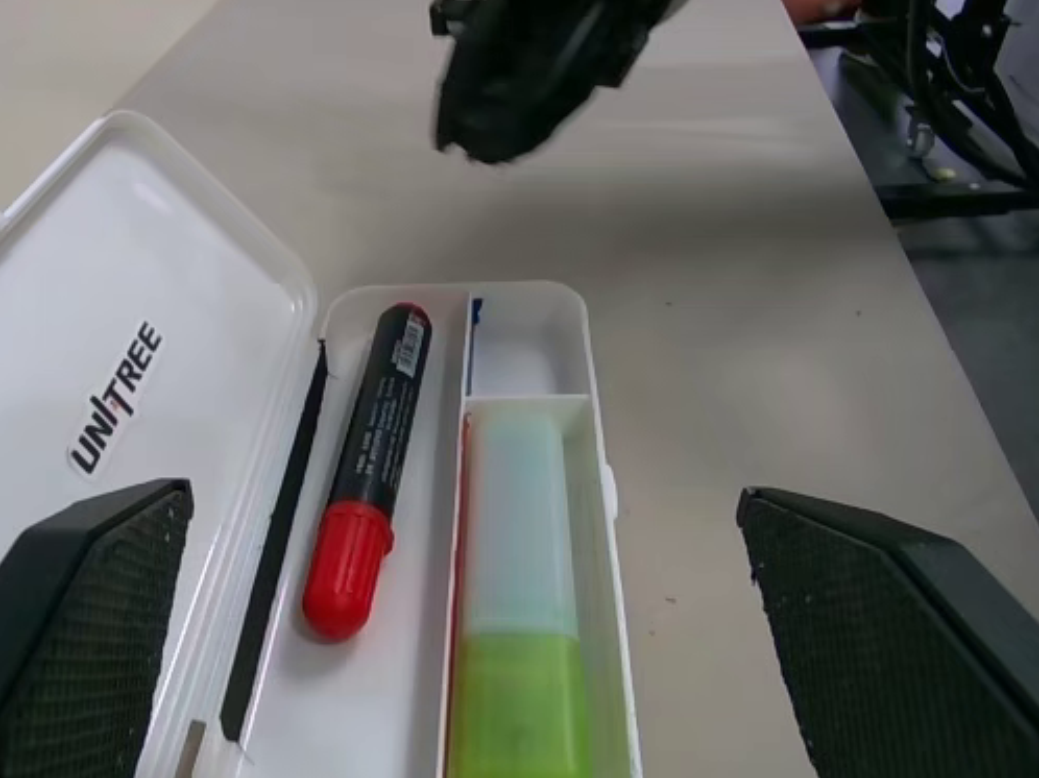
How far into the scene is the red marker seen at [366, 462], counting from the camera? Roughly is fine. 23 cm
